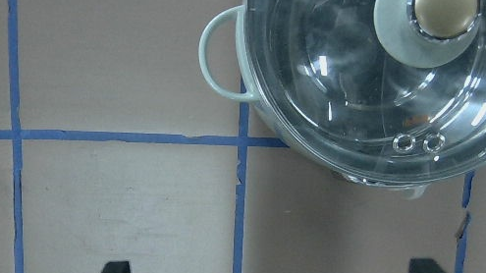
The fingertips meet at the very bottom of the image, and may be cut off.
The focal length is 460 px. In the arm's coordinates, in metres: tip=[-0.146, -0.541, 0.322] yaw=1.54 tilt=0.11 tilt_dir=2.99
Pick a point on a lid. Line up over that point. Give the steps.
Lid: at (395, 53)
Where the gripper would land: (250, 166)
Offset right in the image ≈ 0.092 m
Offset up in the image ≈ 0.092 m
Image right, in the arm's axes = (cos(yaw), sin(yaw)) = (cos(1.54), sin(1.54)) = (0.031, 1.000)
Image up, in the arm's axes = (-sin(yaw), cos(yaw)) = (-1.000, 0.031)
Move = offset right · image right + offset up · image up = 0.092 · (0.031, 1.000) + 0.092 · (-1.000, 0.031) = (-0.089, 0.095) m
Target = tip + move = (-0.146, -0.541) + (-0.089, 0.095) = (-0.235, -0.446) m
Length of the move = √((-0.089)² + 0.095²) = 0.130 m
Lined up already (within 0.02 m)? 0.130 ≥ 0.02, so no
